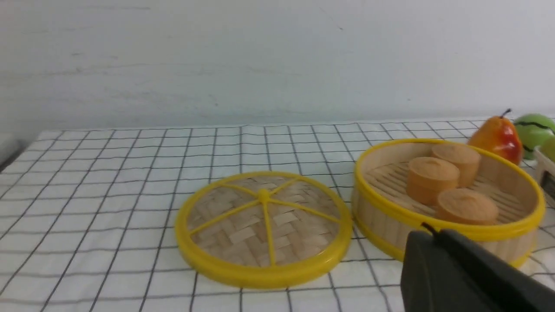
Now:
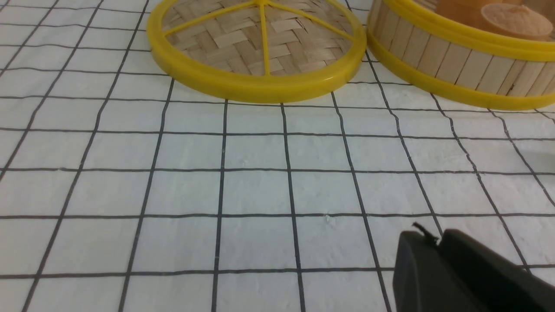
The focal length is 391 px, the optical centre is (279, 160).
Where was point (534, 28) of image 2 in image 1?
[482, 213]
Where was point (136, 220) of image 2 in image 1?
out of view
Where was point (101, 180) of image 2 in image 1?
out of view
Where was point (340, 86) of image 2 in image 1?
[334, 266]
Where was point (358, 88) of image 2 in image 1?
[350, 266]
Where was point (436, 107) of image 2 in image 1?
hidden
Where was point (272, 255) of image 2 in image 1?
out of view
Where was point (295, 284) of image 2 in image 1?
out of view
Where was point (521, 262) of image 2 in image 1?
out of view
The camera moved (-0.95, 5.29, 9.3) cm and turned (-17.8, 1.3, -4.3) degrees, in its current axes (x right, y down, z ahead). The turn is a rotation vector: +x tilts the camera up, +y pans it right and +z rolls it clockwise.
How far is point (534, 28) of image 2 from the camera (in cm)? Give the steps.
Match in image 1: (482, 213)
Lens distortion: small
Corrected for the turn = (482, 213) rotated by (17.8, -1.3, 4.3) degrees = (471, 105)
Parallax in y = 105 - 28 = 77 px
Pixels from centre = 105 - 160 = -55 px
Depth = (focal length · move down - pixels from centre · move ahead) / parallax = (391 · 5.29 - (-55) · 9.3) / 77 = (2068.39 - (-511.5)) / 77 = 2579.89 / 77 = 33.5 cm
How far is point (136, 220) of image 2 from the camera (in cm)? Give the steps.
Match in image 1: out of view, so can't triangulate
Depth by eye ≈ 24.4 cm
